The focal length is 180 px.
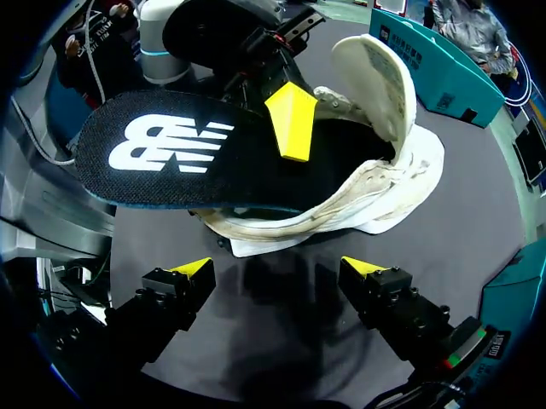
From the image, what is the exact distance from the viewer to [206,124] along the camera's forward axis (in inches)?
2.58

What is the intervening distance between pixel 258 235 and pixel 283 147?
0.200 ft

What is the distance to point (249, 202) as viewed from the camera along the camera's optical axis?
7.5 centimetres

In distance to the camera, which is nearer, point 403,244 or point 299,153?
point 299,153

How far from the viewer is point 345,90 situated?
269mm

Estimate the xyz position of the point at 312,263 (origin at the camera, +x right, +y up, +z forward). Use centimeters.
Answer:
(3.7, -7.0, 17.5)

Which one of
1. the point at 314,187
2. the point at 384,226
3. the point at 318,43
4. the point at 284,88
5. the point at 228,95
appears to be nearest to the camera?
the point at 284,88

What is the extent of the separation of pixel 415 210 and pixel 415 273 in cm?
7.8

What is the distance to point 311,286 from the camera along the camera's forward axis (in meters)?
0.166

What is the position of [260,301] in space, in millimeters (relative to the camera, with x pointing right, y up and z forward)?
(-17, -110, 165)

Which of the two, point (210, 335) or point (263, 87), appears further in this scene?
point (210, 335)

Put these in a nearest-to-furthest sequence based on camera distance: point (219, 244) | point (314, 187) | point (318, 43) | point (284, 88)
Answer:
point (284, 88) < point (314, 187) < point (219, 244) < point (318, 43)

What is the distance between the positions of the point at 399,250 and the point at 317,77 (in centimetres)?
32.4

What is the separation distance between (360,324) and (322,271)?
0.258 feet

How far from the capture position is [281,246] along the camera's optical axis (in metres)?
0.176

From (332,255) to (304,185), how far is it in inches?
4.28

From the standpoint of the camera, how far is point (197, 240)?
196 mm

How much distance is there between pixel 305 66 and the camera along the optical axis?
1.017ft

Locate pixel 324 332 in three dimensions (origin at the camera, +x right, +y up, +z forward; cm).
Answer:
(5.0, -14.3, 14.4)

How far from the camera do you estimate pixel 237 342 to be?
14.7cm

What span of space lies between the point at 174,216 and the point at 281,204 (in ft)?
0.611

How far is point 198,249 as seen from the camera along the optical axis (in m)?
0.192

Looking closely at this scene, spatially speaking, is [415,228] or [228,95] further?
[415,228]
